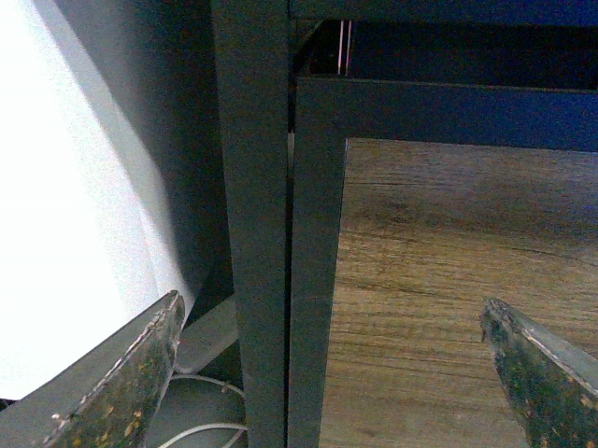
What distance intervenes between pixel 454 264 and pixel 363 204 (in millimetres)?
72

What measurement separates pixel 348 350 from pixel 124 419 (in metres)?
0.237

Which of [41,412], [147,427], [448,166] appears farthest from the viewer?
[448,166]

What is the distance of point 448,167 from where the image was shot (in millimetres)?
197

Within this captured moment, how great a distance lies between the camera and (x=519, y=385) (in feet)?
0.277

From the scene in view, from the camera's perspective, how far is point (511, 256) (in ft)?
0.734

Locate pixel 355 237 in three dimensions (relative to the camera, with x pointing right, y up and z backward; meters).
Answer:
(0.035, -0.006, -0.229)

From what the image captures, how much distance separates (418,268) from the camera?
0.775 feet

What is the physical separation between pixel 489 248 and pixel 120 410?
0.213 meters

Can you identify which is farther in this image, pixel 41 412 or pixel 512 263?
pixel 512 263

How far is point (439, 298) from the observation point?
0.814 feet

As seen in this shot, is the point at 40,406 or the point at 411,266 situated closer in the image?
the point at 40,406

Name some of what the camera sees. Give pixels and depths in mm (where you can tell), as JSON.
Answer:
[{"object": "wood panel", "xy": [448, 279], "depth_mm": 238}, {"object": "white cable", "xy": [200, 427]}]

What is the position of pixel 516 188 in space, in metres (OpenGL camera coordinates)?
(0.118, 0.022, -0.200)

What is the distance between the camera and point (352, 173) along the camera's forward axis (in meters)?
0.207

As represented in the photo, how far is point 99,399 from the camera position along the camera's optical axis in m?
0.065

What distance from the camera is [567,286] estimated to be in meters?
0.232

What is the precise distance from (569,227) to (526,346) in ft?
0.549
